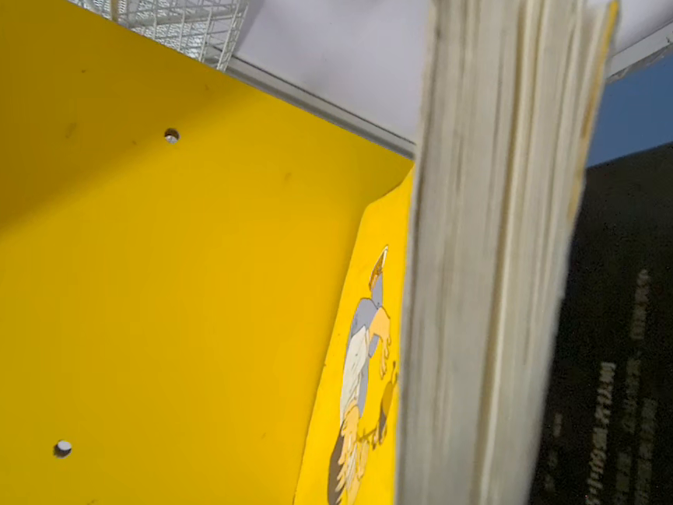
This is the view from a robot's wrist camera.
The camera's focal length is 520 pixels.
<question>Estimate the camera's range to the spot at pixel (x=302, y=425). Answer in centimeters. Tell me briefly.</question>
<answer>From the viewpoint of this photo, the spot at pixel (x=302, y=425) is 25.9 cm away.</answer>
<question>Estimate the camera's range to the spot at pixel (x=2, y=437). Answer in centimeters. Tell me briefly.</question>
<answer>From the viewpoint of this photo, the spot at pixel (x=2, y=437) is 22.5 cm away.</answer>
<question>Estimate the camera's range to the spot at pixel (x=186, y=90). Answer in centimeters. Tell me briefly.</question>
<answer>From the viewpoint of this photo, the spot at pixel (x=186, y=90) is 25.8 cm away.</answer>
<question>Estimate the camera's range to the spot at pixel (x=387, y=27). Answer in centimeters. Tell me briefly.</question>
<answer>From the viewpoint of this photo, the spot at pixel (x=387, y=27) is 48.1 cm away.</answer>
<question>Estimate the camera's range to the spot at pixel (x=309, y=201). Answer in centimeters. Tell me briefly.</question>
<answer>From the viewpoint of this photo, the spot at pixel (x=309, y=201) is 27.0 cm away.</answer>
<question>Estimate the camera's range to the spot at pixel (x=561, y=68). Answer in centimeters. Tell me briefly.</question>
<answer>From the viewpoint of this photo, the spot at pixel (x=561, y=68) is 6.9 cm away.</answer>
